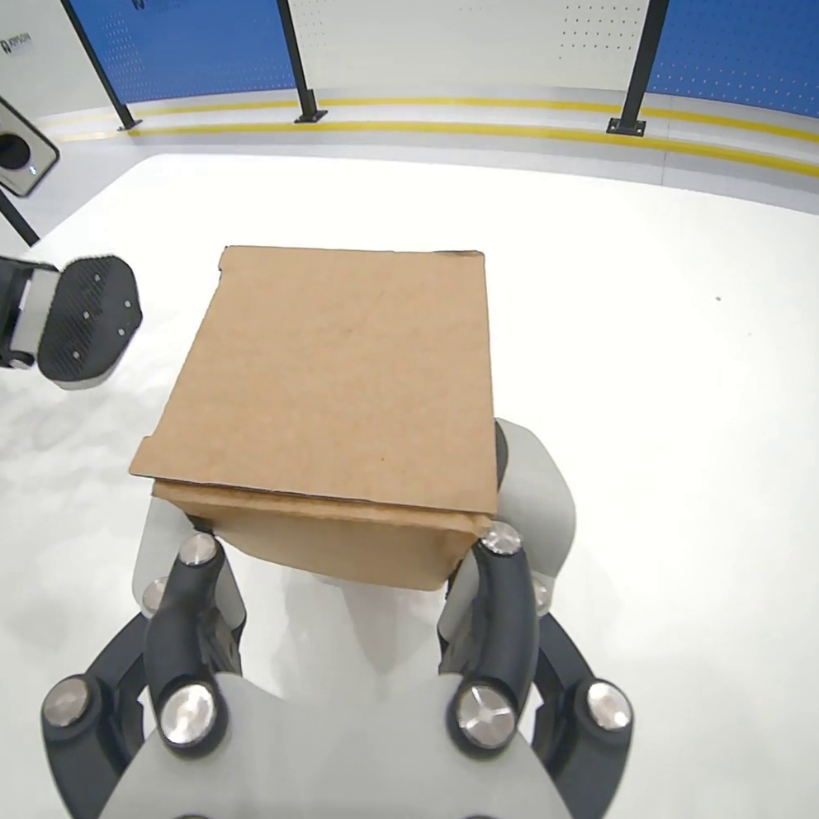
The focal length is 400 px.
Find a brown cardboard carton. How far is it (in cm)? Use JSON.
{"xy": [328, 425], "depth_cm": 9.4}
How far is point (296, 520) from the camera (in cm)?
9.0
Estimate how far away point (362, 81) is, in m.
1.454
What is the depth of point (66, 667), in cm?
18.5
